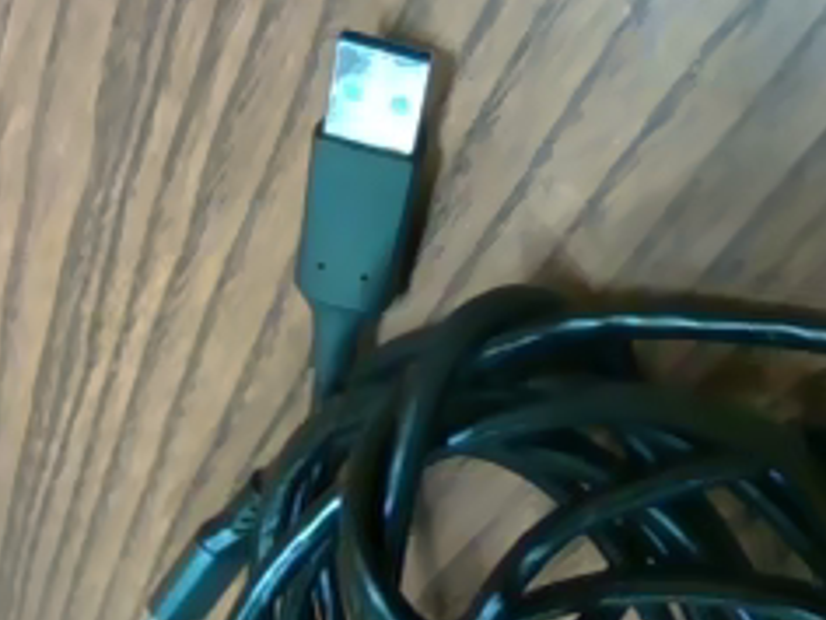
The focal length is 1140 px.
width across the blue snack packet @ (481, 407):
not in frame
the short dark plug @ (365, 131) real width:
0.014 m
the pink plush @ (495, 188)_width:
pink plush not visible
